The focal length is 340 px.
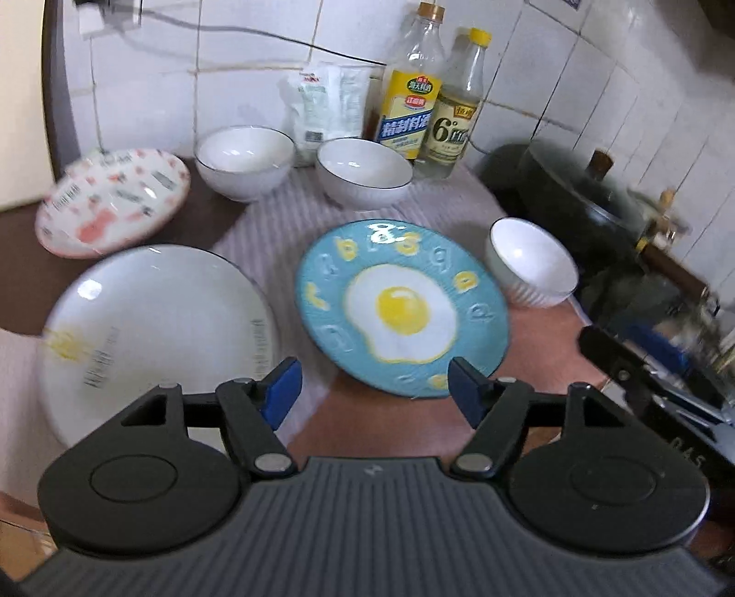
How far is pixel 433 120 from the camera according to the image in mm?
465

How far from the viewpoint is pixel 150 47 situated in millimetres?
278

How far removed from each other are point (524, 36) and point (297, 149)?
42.5 cm

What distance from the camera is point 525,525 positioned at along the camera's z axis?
42 millimetres

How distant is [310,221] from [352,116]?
0.175 metres

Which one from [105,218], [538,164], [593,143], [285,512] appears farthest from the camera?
[593,143]

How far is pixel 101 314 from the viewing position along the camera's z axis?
0.715ft

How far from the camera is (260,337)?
0.236m

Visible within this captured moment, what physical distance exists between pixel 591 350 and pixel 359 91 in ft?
1.414

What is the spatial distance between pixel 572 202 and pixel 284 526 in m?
0.509

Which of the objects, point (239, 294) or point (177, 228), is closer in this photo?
point (239, 294)

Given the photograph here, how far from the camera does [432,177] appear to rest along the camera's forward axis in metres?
0.526

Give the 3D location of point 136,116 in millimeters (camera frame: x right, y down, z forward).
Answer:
(-316, -230, 342)

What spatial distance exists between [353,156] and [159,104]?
28.1cm

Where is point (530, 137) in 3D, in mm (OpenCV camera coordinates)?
(332, -306, 602)

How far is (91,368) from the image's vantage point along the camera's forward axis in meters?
0.193

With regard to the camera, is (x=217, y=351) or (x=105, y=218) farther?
(x=105, y=218)

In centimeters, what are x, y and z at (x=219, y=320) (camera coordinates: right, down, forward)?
(-11.9, 2.8, 25.3)

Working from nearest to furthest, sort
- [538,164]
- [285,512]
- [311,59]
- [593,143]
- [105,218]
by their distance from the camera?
[285,512] < [105,218] < [311,59] < [538,164] < [593,143]

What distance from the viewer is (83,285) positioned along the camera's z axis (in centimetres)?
21.2

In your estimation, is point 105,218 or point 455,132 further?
point 455,132

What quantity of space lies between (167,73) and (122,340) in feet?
1.097

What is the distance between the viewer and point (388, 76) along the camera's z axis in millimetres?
396
